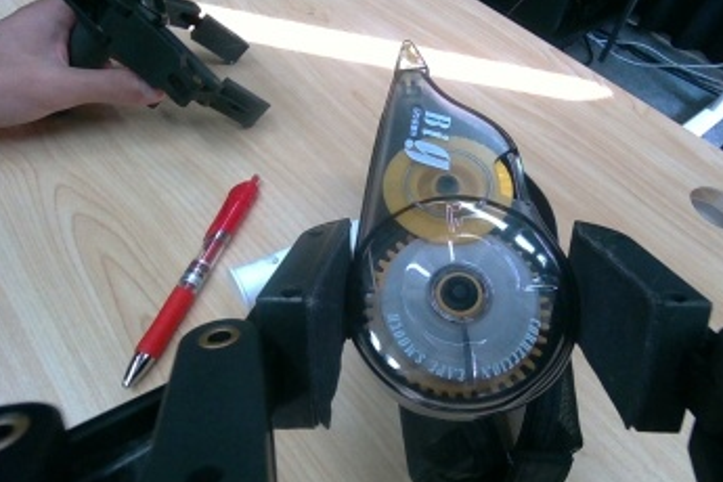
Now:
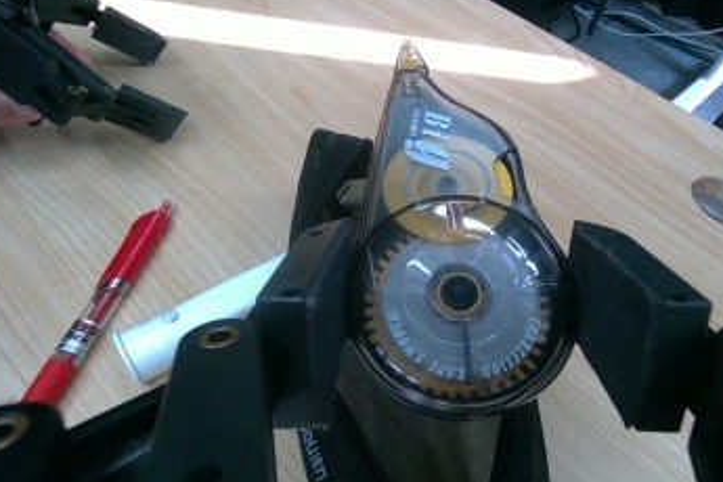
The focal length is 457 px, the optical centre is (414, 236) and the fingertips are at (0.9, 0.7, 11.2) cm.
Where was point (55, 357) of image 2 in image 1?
[180, 285]
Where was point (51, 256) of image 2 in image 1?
[165, 212]
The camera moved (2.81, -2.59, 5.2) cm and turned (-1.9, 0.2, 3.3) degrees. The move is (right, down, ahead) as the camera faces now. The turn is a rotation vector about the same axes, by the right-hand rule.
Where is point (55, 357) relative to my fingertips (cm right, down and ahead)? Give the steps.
Same point in image 1: (180, 285)
Lens distortion: small
With the camera's turn undone = (180, 285) rotated by (1.9, -0.2, -3.3) degrees = (182, 283)
Disparity in x = 182 - 55 = 127 px
Pixels from centre = 182 - 414 = -232 px
Depth = (focal length * move right - pixels from centre * move ahead) / disparity = (457 * 2.81 - (-232) * 5.2) / 127 = (1284.17 - (-1206.4)) / 127 = 2490.57 / 127 = 19.6 cm
Right of the camera: about -15.6 cm
Down from the camera: about 5.3 cm
Offset = (right, down, depth) - fingertips = (-15.6, 5.3, 19.6) - (0.9, 0.7, 11.2) = (-16.5, 4.6, 8.4) cm
Between the fingers? no
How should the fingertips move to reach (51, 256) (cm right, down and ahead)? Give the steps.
Same point in image 1: (165, 212)
Lens distortion: small
With the camera's turn undone = (165, 212) rotated by (1.9, -0.2, -3.3) degrees = (161, 211)
Disparity in x = 161 - 51 = 110 px
Pixels from centre = 161 - 414 = -253 px
Depth = (focal length * move right - pixels from centre * move ahead) / disparity = (457 * 2.81 - (-253) * 5.2) / 110 = (1284.17 - (-1315.6)) / 110 = 2599.77 / 110 = 23.6 cm
Right of the camera: about -18.9 cm
Down from the camera: about 1.1 cm
Offset = (right, down, depth) - fingertips = (-18.9, 1.1, 23.6) - (0.9, 0.7, 11.2) = (-19.8, 0.4, 12.4) cm
Between the fingers? no
